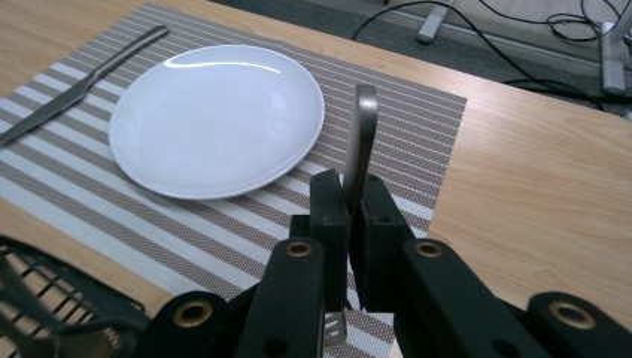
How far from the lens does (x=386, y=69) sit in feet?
1.23

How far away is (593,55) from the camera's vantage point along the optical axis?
1.39 metres

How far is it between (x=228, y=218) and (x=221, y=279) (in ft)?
0.16

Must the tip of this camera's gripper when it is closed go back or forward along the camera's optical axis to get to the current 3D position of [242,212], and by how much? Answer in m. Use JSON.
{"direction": "forward", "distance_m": 0.157}

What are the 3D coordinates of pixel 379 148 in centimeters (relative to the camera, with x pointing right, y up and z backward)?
(6.1, 2.9, -30.8)

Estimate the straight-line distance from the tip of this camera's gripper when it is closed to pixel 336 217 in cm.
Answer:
3.2

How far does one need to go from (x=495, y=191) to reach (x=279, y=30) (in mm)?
318

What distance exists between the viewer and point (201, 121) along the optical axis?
0.32 m

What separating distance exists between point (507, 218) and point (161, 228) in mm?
284

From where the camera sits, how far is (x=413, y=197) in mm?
278

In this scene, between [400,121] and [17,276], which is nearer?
[17,276]

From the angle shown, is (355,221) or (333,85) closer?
(355,221)

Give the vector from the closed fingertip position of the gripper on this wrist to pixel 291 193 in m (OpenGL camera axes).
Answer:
(-0.030, -0.006, -0.168)

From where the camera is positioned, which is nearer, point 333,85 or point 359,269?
point 359,269

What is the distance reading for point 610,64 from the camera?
131.8 cm

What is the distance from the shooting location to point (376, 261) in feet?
0.26

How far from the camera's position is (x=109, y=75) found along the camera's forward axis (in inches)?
14.42

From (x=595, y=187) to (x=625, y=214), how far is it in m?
0.03

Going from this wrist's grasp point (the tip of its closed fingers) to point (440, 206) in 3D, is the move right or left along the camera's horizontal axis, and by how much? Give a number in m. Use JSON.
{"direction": "right", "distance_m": 0.097}

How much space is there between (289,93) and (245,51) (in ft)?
0.26

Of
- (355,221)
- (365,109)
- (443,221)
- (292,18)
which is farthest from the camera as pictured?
(292,18)

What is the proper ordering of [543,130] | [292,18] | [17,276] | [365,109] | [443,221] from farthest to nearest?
[292,18] → [543,130] → [443,221] → [17,276] → [365,109]

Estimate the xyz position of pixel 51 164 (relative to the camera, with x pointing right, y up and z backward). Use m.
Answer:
(-0.243, 0.013, -0.296)

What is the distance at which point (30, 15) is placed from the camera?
1.429ft

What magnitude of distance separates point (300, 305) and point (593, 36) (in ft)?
6.63

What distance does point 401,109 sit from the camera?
33.7 centimetres

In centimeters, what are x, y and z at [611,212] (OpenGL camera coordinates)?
(25.0, -2.9, -27.1)
